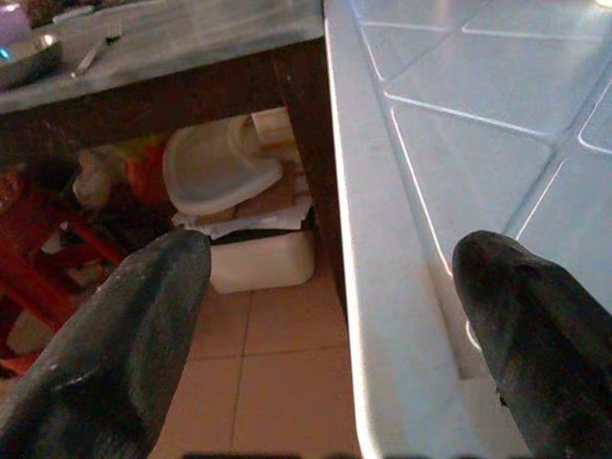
distance from camera to the spot at (286, 354) (centimetres)? -> 88.2 cm
Between the spot at (84, 97) and the spot at (395, 82), which is at greater depth? -> The spot at (84, 97)
Which of these two is further from the camera: the spot at (256, 397), the spot at (151, 277)? -> The spot at (256, 397)
How far does the camera sit from the spot at (248, 178) (centimetres)? -> 92.0 cm
What distance separates the spot at (451, 211) from the camera (centimetres)? -> 14.9 cm
